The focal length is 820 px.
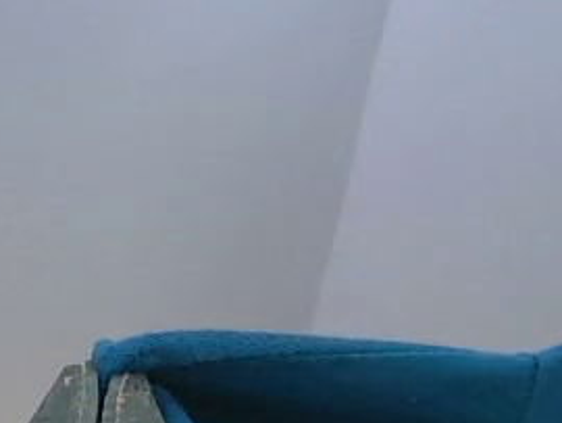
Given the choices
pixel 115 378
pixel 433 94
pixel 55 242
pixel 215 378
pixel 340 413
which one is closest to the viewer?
pixel 115 378

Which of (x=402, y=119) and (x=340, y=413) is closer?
(x=340, y=413)

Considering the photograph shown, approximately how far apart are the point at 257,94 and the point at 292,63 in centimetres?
5.8

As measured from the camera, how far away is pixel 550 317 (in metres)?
0.990

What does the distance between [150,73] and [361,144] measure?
0.383m

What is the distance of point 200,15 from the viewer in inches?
34.35

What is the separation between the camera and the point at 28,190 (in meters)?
0.815

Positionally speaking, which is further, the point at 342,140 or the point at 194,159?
the point at 342,140

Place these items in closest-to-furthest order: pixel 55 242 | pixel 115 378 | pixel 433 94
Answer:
pixel 115 378 < pixel 55 242 < pixel 433 94

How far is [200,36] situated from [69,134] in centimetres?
17.7

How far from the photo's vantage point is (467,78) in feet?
3.362

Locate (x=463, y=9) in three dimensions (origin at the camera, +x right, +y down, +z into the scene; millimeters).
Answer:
(206, -232, 1019)

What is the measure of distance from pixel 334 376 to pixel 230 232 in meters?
0.873

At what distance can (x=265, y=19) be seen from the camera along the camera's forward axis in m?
0.936

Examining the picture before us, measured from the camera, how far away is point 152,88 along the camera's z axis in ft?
2.852

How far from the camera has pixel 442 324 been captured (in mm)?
1097

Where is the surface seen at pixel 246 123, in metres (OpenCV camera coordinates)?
(-0.043, -0.103, 0.988)

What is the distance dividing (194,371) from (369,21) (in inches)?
37.08

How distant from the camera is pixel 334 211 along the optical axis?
1.182 meters

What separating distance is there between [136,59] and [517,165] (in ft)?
1.492

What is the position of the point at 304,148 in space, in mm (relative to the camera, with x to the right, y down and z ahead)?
(27, -79, 1078)

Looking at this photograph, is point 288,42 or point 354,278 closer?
point 288,42

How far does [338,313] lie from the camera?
1.226 m
